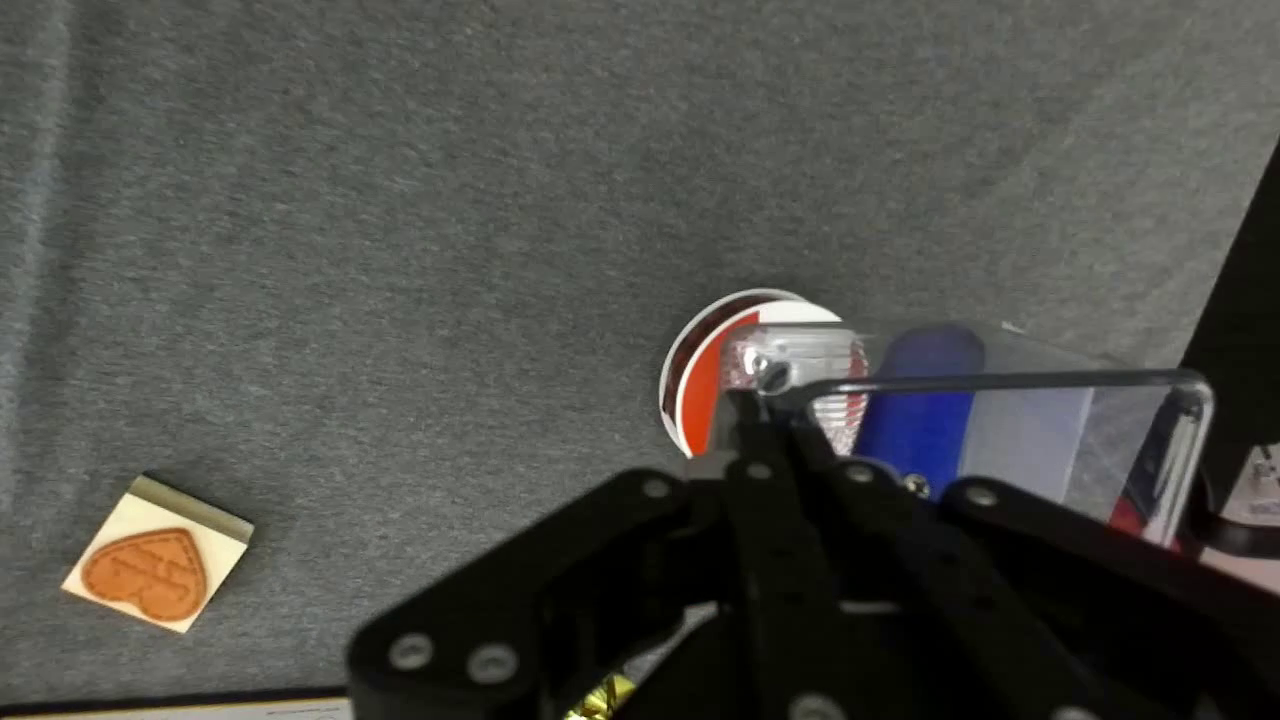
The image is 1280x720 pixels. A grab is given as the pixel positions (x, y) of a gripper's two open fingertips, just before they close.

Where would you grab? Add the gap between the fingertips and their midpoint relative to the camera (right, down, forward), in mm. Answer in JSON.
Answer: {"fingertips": [[76, 514], [247, 583]], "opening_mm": 73, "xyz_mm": [-205, 81, 318]}

